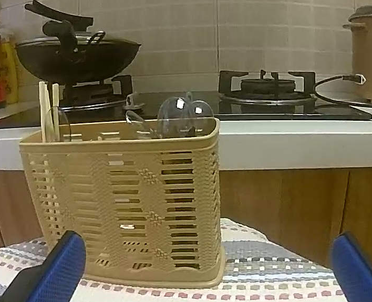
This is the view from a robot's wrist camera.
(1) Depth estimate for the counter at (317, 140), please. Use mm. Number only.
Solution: 405
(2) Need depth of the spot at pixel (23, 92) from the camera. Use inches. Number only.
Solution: 41.0
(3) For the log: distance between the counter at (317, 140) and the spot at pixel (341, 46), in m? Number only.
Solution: 0.678
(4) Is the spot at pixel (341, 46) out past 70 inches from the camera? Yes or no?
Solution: no
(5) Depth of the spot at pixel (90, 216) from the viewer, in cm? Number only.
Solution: 28.1
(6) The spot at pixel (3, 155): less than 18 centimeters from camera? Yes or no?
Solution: no
